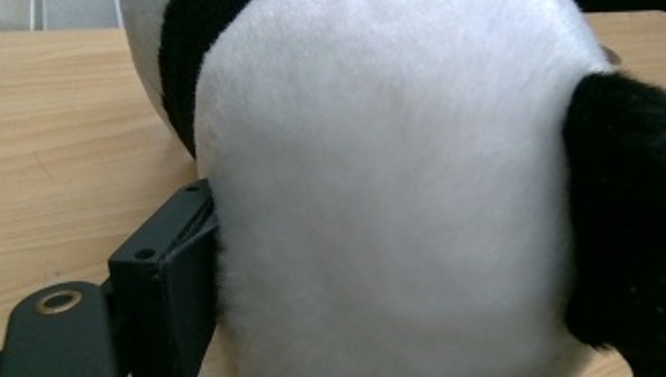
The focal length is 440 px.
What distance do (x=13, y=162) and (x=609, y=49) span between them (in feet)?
1.665

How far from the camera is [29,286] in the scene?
0.549ft

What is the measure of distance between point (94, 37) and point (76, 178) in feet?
0.452

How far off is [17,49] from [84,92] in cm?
6.3

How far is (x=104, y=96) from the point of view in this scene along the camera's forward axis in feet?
0.844

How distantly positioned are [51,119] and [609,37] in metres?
0.520

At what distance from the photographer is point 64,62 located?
27.6 centimetres

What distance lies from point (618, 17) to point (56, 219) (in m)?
0.618

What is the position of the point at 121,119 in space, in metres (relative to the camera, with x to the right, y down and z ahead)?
(-0.115, -0.038, 0.245)

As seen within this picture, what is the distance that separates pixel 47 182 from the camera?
205mm

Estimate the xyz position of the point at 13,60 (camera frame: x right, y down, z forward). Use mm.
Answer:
(-189, -76, 269)

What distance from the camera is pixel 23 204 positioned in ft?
0.636

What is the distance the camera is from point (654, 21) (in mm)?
539

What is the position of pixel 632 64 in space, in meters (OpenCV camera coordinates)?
(0.297, -0.123, 0.425)

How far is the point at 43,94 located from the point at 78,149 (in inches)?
2.09

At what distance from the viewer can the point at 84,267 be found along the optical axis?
177mm

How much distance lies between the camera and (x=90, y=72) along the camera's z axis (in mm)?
272

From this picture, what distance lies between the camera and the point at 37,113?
238 millimetres
